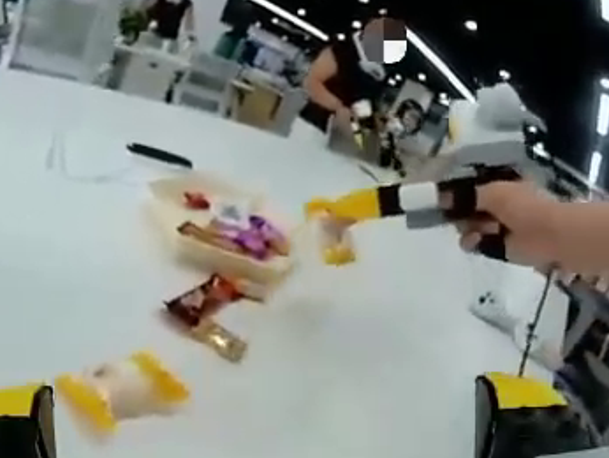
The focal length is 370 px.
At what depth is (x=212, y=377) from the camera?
257mm

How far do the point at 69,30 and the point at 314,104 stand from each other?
47.62 inches

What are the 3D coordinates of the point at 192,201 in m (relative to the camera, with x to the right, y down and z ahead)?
(-0.147, -0.036, 0.478)

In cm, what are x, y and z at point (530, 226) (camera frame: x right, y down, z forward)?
(18.5, 0.0, 26.5)

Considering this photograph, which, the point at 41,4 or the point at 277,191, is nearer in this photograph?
the point at 277,191

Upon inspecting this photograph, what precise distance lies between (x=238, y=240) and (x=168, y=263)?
99 mm

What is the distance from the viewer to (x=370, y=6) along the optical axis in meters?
4.857

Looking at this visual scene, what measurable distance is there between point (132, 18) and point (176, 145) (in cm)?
261.9

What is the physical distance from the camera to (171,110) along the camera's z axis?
0.985 meters

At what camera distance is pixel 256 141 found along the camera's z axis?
1084mm

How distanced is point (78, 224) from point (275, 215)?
33.4 cm

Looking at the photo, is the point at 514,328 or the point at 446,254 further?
the point at 446,254

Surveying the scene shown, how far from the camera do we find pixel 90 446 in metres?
0.159

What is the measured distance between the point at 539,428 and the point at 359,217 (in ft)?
0.837

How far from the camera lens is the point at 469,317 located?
613 millimetres

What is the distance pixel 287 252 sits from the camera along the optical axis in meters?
0.483

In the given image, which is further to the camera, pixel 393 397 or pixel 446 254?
pixel 446 254

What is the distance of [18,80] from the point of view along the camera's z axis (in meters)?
0.631

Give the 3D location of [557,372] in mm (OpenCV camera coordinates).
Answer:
(503, 281, 570)

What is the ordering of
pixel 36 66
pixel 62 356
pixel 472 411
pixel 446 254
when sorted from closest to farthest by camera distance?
pixel 62 356
pixel 472 411
pixel 446 254
pixel 36 66

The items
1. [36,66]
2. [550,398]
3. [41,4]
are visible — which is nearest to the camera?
[550,398]

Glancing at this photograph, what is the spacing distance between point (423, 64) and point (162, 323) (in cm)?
556.9

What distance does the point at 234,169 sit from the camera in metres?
0.737
